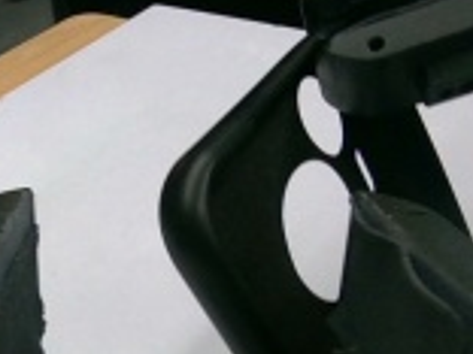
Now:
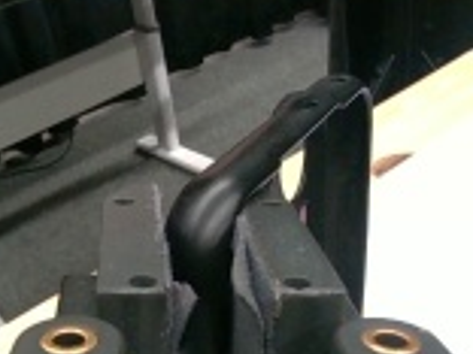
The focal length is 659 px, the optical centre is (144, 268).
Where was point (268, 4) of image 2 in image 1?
out of view
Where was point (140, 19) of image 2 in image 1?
out of view
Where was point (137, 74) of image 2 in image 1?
out of view
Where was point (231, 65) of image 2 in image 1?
out of view
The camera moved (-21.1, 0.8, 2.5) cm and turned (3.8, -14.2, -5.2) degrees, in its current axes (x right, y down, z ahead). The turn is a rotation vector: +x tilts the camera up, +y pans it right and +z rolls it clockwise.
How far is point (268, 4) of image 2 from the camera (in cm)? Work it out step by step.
Match in image 1: out of view, so can't triangulate
Depth ≈ 251.4 cm
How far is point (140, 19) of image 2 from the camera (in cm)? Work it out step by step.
Match in image 1: out of view, so can't triangulate
Depth ≈ 171.1 cm
